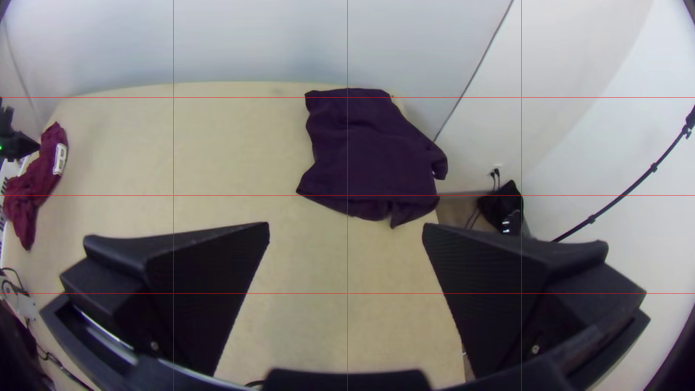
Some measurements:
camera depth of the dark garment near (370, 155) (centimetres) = 43.3
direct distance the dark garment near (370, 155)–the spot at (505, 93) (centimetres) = 69.5
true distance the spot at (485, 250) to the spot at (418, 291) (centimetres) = 34.3
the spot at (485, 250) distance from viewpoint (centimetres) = 6.3
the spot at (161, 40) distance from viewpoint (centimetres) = 45.3
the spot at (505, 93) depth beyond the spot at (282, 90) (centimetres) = 21.2
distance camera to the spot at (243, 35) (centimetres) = 51.6
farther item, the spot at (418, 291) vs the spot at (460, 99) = spot at (460, 99)
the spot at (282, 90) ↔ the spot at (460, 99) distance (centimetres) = 60.2
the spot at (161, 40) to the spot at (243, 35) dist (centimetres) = 23.9
